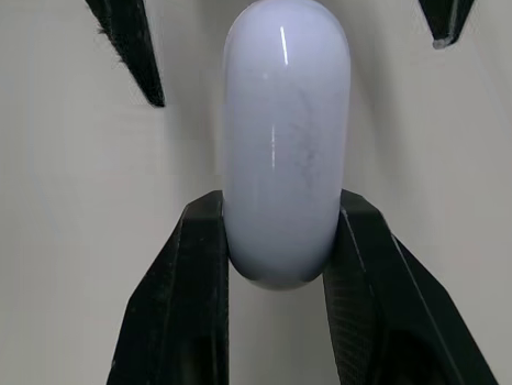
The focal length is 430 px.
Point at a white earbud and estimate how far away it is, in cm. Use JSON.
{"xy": [286, 50], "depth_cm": 6.7}
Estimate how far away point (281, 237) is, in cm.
7.1
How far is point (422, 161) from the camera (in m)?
0.184
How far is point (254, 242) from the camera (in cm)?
7.2
